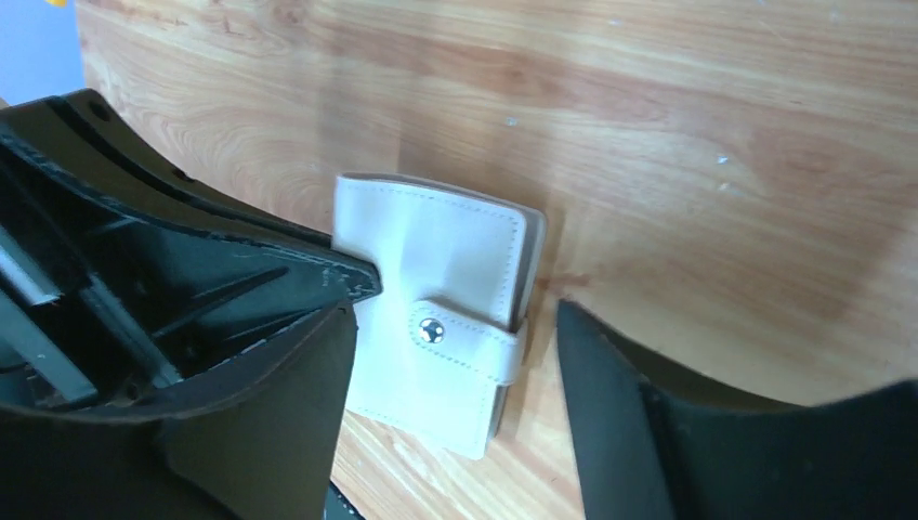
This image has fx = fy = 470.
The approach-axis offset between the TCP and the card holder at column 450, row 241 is 28 mm.
